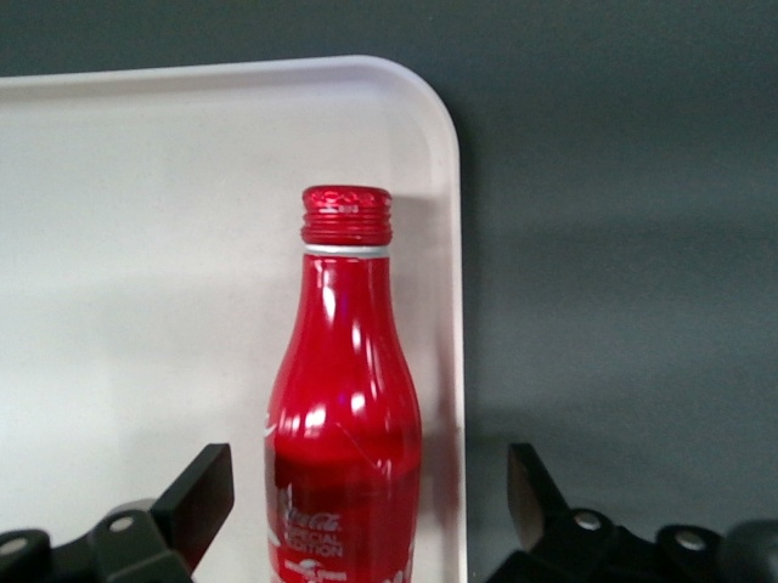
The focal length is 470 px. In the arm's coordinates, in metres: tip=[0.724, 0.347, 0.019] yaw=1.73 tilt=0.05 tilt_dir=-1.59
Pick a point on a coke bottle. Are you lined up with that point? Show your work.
Coke bottle: pixel (344, 413)
Going straight down, the gripper lands at: (365, 452)
Offset right in the image ~ -0.004 m
Offset up in the image ~ 0.020 m
Image right, in the arm's axes = (cos(yaw), sin(yaw)) = (cos(1.73), sin(1.73)) = (-0.159, 0.987)
Image up, in the arm's axes = (-sin(yaw), cos(yaw)) = (-0.987, -0.159)
Move = offset right * image right + offset up * image up = -0.004 * (-0.159, 0.987) + 0.020 * (-0.987, -0.159) = (-0.019, -0.007) m
Target = tip + move = (0.724, 0.347) + (-0.019, -0.007) = (0.705, 0.340) m
Distance to move = sqrt((-0.019)**2 + (-0.007)**2) = 0.02025 m
Lined up (within 0.02 m)? 0.02025 >= 0.02, so no
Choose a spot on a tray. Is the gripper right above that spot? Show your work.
Tray: pixel (158, 255)
Going straight down, the gripper lands at: (365, 452)
Offset right in the image ~ -0.086 m
Offset up in the image ~ 0.066 m
Image right, in the arm's axes = (cos(yaw), sin(yaw)) = (cos(1.73), sin(1.73)) = (-0.159, 0.987)
Image up, in the arm's axes = (-sin(yaw), cos(yaw)) = (-0.987, -0.159)
Move = offset right * image right + offset up * image up = -0.086 * (-0.159, 0.987) + 0.066 * (-0.987, -0.159) = (-0.051, -0.095) m
Target = tip + move = (0.724, 0.347) + (-0.051, -0.095) = (0.673, 0.252) m
Distance to move = sqrt((-0.051)**2 + (-0.095)**2) = 0.108 m
Lined up (within 0.02 m)? 0.108 >= 0.02, so no
